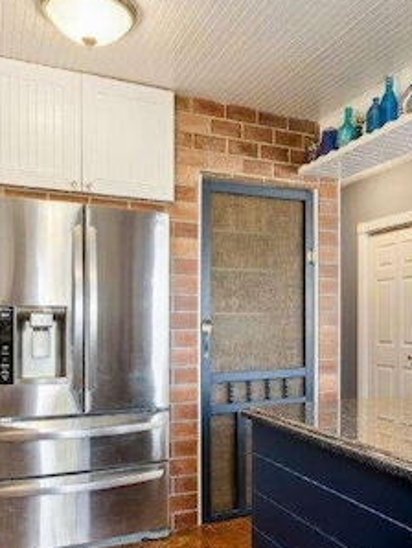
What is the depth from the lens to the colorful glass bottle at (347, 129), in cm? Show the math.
Edges: (350, 106), (343, 146)
True size parallel to the image plane ≈ 22.7 cm
Size in the image = √((350 − 343)² + (146 − 106)²) = 41 px
Focal length ≈ 580 px
Depth = focal length × true size / size in the image = 580 × 22.7 / 41 = 321.1 cm
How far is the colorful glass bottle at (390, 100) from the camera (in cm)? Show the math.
Edges: (390, 75), (390, 122)
True size parallel to the image plane ≈ 23.5 cm
Size in the image = 122 − 75 = 47 px
Depth = focal length × true size / size in the image = 580 × 23.5 / 47 = 290.0 cm
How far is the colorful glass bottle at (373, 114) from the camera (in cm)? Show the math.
Edges: (373, 97), (372, 132)
True size parallel to the image plane ≈ 18.2 cm
Size in the image = √((373 − 372)² + (132 − 97)²) = 35 px
Depth = focal length × true size / size in the image = 580 × 18.2 / 35 = 301.6 cm
